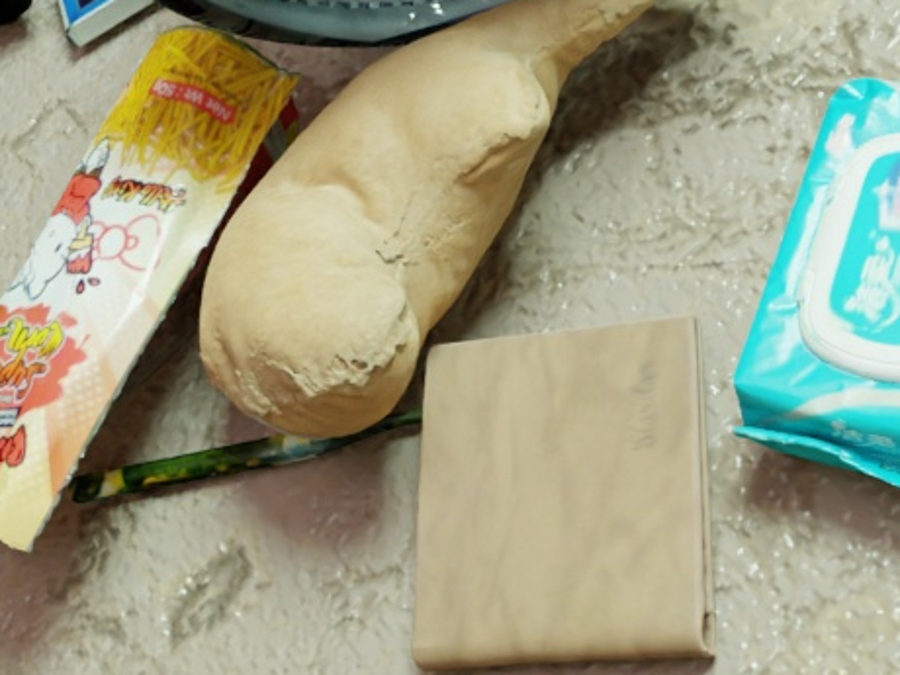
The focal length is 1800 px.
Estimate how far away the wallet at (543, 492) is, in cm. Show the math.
Endpoints: (561, 330), (561, 663)
Actual size ≈ 11.1 cm
Apparent size = 663 - 330 = 333 px
Distance from the camera = focal length * actual size / apparent size = 1800 * 11.1 / 333 = 60.0 cm
